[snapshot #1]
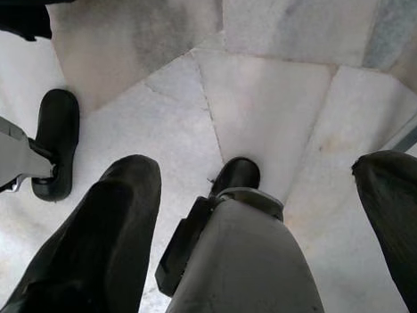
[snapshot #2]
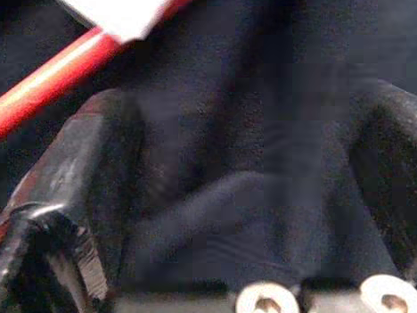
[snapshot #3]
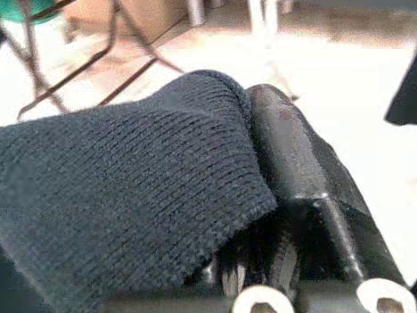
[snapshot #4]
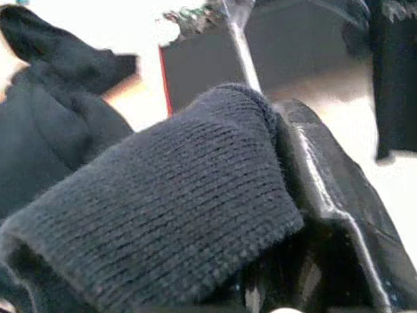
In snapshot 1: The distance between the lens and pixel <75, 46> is 0.605 meters.
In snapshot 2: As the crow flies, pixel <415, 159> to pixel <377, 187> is 0.015 meters.
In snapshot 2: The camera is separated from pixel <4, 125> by 0.091 meters.
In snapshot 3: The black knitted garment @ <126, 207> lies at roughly 0.056 meters from the camera.
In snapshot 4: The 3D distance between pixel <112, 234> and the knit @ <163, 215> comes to 0.010 meters.
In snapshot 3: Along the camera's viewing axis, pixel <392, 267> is 0.067 meters out.
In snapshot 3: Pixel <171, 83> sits 0.081 meters from the camera.
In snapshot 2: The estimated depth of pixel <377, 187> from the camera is 0.080 meters.
